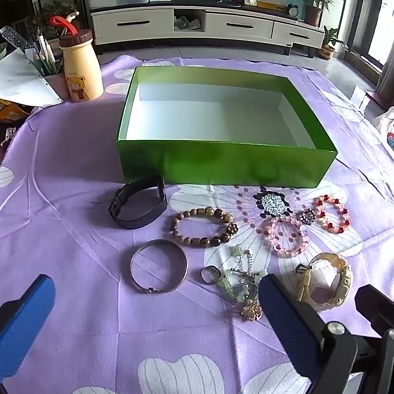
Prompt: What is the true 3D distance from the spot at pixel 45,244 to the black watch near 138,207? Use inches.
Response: Just about 4.8 inches.

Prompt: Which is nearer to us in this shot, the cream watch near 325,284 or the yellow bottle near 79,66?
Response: It's the cream watch.

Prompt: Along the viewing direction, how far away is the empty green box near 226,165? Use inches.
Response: The depth is 11.5 inches.

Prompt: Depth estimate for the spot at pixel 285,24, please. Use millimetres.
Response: I'd say 1662 millimetres.

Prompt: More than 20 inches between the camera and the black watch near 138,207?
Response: no

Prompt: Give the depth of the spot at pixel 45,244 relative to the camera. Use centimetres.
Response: Approximately 24.4 centimetres.

